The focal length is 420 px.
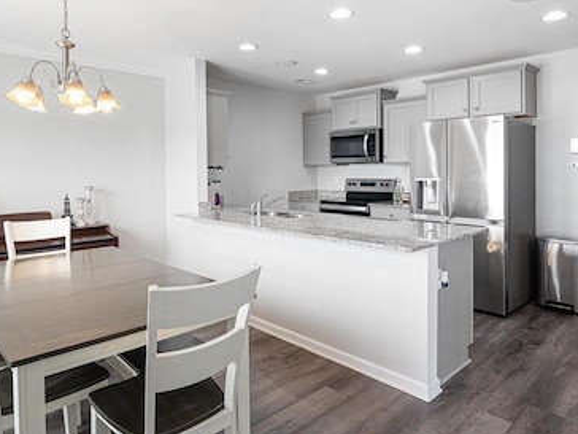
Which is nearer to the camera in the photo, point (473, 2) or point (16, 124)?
point (473, 2)

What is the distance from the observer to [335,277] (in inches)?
116

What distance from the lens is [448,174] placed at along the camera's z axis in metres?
4.16

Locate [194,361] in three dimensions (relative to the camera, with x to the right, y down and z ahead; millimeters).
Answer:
(-319, 472, 1448)

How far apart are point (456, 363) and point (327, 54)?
2827mm

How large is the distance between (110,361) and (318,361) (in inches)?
53.9

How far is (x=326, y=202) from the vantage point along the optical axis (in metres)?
5.88

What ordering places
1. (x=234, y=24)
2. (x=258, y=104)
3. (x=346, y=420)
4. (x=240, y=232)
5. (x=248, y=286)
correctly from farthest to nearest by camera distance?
(x=258, y=104) → (x=240, y=232) → (x=234, y=24) → (x=346, y=420) → (x=248, y=286)

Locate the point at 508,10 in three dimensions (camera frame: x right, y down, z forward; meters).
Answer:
(1.53, -1.45, 2.86)

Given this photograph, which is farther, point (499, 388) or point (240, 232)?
point (240, 232)

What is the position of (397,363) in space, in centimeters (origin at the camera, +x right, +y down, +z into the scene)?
(65, 86, 268)

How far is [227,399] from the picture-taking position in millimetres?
1640

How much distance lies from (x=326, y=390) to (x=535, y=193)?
10.2 ft

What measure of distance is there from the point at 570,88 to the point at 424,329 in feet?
10.1

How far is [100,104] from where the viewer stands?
7.43 ft

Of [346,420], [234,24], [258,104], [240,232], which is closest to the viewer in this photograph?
[346,420]

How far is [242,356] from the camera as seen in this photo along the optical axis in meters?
1.79

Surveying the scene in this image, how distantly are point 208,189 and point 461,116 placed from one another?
9.12ft

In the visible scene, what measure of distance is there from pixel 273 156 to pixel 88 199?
8.67ft

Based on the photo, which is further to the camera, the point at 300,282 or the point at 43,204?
the point at 43,204

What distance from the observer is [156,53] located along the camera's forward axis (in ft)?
12.4

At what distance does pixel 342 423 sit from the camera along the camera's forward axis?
91.3 inches

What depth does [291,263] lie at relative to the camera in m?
3.23
